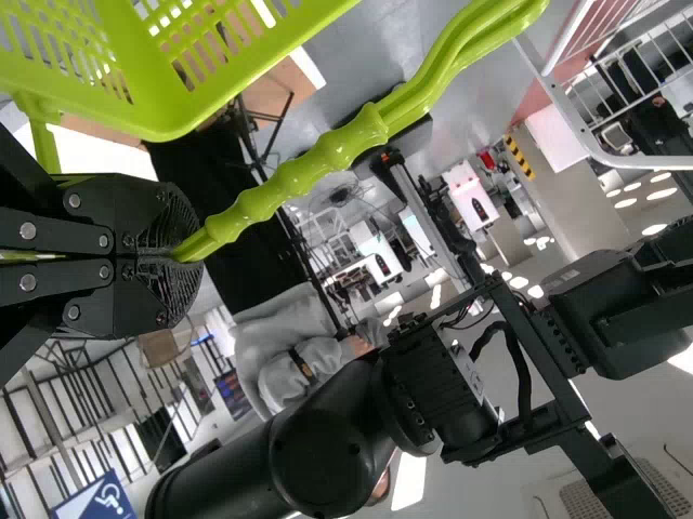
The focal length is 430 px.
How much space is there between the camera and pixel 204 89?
0.973 feet

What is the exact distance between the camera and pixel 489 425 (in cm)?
28.7

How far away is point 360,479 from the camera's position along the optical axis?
0.852 ft

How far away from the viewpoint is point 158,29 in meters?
0.29

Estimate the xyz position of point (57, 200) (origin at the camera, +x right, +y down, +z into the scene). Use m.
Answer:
(-0.095, -0.018, 0.139)

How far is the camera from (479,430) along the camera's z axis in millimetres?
284

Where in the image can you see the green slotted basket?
[162, 103]

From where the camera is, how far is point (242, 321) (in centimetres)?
152.2

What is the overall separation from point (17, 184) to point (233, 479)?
234 millimetres

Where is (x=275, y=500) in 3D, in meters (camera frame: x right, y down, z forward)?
(-0.045, 0.158, 0.273)

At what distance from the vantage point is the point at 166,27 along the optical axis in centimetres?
29.3

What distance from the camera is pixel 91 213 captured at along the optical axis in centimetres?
14.8
